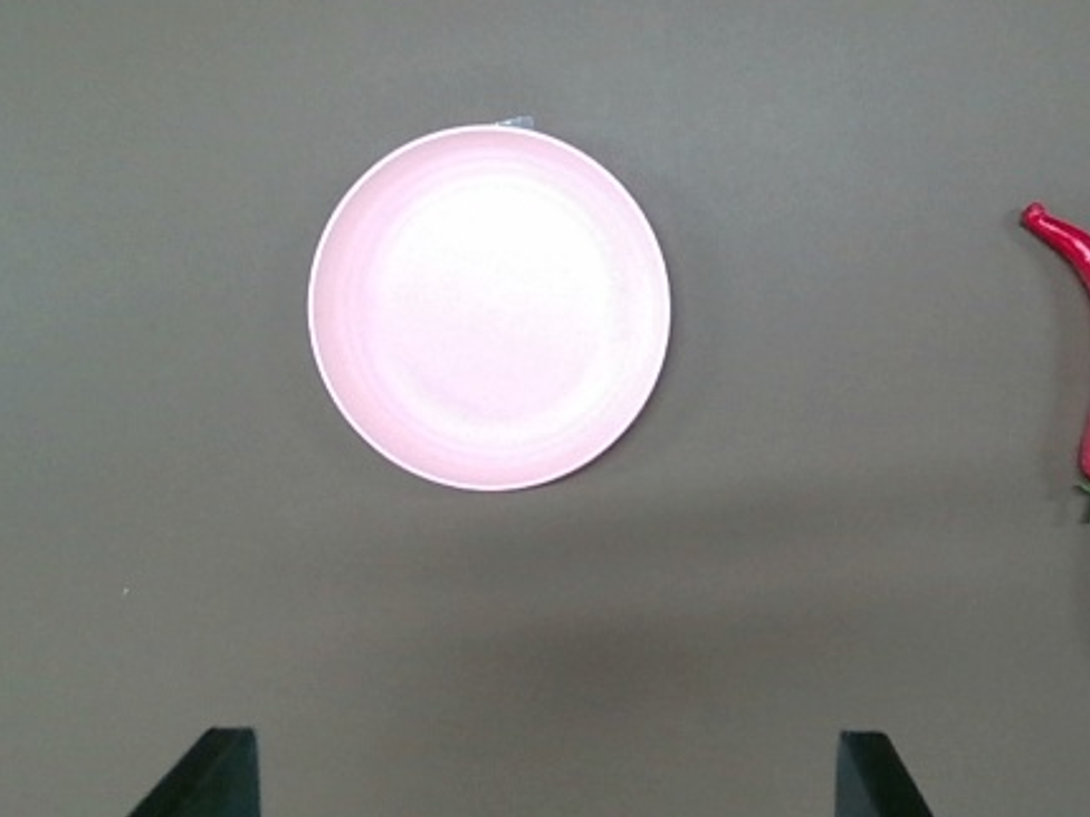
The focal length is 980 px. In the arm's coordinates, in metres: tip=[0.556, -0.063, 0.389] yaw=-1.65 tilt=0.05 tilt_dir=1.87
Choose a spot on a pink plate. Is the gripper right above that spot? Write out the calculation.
Pink plate: at (489, 297)
Spot straight below the gripper: (628, 422)
Offset right in the image ~ -0.077 m
Offset up in the image ~ 0.069 m
Image right, in the arm's axes = (cos(yaw), sin(yaw)) = (cos(-1.65), sin(-1.65)) = (-0.079, -0.997)
Image up, in the arm's axes = (-sin(yaw), cos(yaw)) = (0.997, -0.079)
Move = offset right * image right + offset up * image up = -0.077 * (-0.079, -0.997) + 0.069 * (0.997, -0.079) = (0.075, 0.071) m
Goal = tip + move = (0.556, -0.063) + (0.075, 0.071) = (0.631, 0.008) m
Length of the move = sqrt(0.075**2 + 0.071**2) = 0.103 m
Lined up (within 0.02 m)? 0.103 >= 0.02, so no
